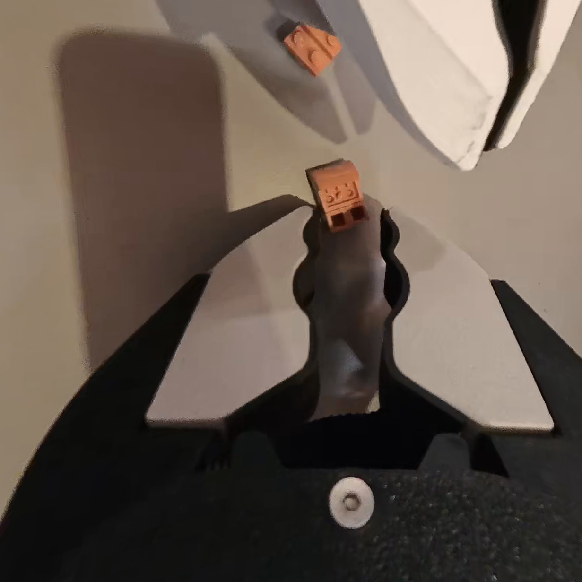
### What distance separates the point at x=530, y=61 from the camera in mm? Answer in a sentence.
The depth is 57 millimeters.

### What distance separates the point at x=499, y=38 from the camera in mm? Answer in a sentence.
The depth is 52 millimeters.

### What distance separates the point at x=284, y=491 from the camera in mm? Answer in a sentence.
The depth is 56 millimeters.

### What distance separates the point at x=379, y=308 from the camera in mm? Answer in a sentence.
The depth is 159 millimeters.

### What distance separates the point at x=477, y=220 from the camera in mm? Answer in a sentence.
The depth is 155 millimeters.

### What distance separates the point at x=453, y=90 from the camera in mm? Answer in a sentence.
The depth is 56 millimeters.

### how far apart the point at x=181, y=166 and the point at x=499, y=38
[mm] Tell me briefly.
Somewhere around 109 millimeters.

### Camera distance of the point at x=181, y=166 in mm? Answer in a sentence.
The point at x=181, y=166 sits about 136 millimeters away.

